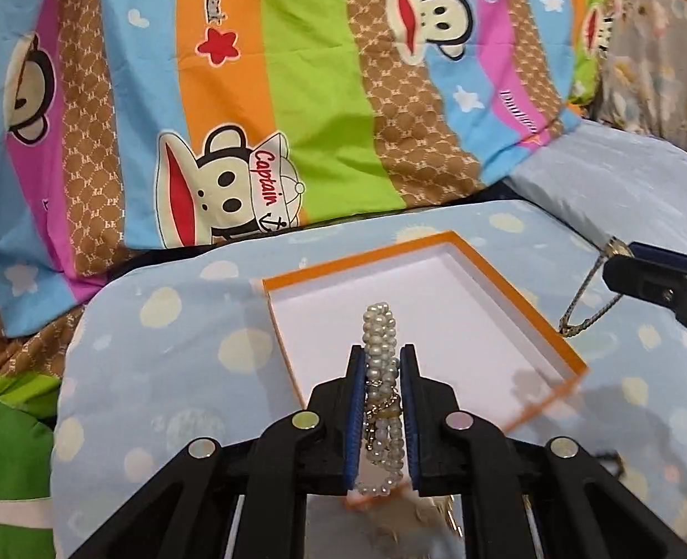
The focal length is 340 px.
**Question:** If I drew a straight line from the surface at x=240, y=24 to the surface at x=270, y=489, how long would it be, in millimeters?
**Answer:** The distance is about 554 mm.

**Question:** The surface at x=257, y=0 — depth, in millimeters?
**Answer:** Roughly 383 mm.

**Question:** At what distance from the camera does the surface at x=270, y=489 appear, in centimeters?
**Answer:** Approximately 5.3 cm.

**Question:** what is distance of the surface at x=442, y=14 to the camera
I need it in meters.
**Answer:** 0.483 m or so.

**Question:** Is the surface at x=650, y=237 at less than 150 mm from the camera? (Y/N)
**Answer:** N

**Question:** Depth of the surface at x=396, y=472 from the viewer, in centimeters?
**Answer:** It's roughly 10.5 cm from the lens.

